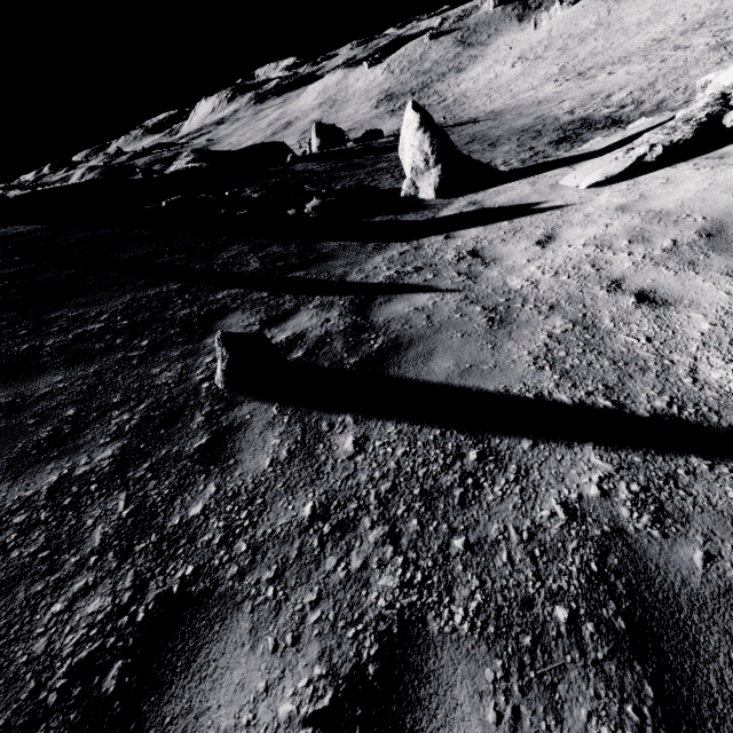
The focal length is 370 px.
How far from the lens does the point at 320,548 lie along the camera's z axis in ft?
6.60

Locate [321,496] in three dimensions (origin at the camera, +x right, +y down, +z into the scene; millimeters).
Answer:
(-284, 816, 2301)

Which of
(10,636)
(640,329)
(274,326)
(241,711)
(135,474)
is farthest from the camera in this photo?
(274,326)

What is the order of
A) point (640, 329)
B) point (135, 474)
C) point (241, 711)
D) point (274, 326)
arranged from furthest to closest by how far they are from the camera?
point (274, 326), point (640, 329), point (135, 474), point (241, 711)

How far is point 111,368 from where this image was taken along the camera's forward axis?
399 cm

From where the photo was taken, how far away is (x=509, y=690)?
1416 mm

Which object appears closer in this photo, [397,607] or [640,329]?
[397,607]

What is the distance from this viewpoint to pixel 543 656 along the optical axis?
1.49 metres

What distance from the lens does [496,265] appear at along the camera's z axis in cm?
530

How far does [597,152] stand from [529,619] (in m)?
13.0

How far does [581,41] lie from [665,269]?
7342cm

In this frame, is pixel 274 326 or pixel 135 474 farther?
pixel 274 326

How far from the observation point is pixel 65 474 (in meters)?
2.70

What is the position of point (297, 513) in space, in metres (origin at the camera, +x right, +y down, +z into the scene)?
(-0.42, 0.89, 2.22)

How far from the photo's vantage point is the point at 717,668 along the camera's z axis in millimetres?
1381

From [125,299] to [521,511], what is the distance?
6.27 m

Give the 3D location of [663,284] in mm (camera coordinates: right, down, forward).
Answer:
(2957, -815, 3646)

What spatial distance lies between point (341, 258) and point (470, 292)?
320cm

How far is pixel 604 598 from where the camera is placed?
5.34 ft

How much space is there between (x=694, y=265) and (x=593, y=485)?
309 centimetres

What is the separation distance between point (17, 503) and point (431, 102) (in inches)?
3249

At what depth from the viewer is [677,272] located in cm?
372

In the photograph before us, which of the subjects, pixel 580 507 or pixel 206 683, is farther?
pixel 580 507
